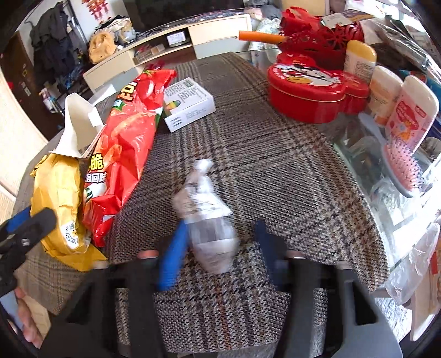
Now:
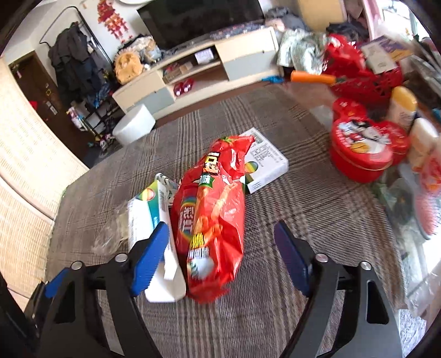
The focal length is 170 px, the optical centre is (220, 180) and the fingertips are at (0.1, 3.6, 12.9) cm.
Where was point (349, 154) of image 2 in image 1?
[285, 85]
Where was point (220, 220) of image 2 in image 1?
[120, 139]
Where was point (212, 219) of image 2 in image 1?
[112, 138]
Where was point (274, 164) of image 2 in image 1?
[197, 100]
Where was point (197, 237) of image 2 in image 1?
[96, 159]
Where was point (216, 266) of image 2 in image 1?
[107, 192]
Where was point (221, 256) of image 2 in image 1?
[116, 182]
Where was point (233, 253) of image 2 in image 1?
[129, 179]
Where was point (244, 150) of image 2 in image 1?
[163, 82]
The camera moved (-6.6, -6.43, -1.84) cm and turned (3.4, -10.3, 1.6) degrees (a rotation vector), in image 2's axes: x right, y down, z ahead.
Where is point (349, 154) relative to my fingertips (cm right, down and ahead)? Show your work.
Match in image 1: (285, 85)
Lens distortion: too large to triangulate
Depth ≈ 16.2 cm
Right of the camera ≈ 15.9 cm
Down from the camera ≈ -3.3 cm
From the fingertips = (right, down, depth) - fingertips = (15.9, -3.3, 16.2) - (0.1, 3.6, 12.9) = (15.8, -6.9, 3.3) cm
Between the fingers? no
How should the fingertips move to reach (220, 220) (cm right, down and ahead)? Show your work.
Match in image 1: (120, 139)
Lens distortion: too large to triangulate
Depth ≈ 16.1 cm
Right of the camera = (x - centre x) · depth / focal length = (220 - 220) · 16.1 / 170 = 0.0 cm
Down from the camera = (y - centre y) · depth / focal length = (220 - 180) · 16.1 / 170 = 3.8 cm
From the fingertips = (right, down, depth) - fingertips = (0.0, 3.8, 16.1) - (0.1, 3.6, 12.9) = (-0.1, 0.2, 3.2) cm
Between the fingers? no
